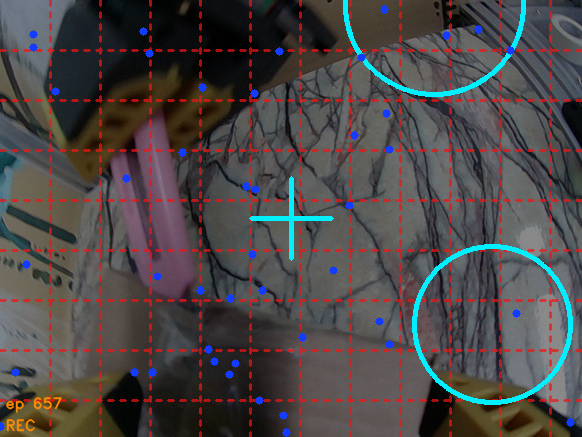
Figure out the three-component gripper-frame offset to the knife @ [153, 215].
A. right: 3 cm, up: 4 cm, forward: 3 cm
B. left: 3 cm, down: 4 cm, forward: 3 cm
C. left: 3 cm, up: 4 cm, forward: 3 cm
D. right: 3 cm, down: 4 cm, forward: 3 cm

C.

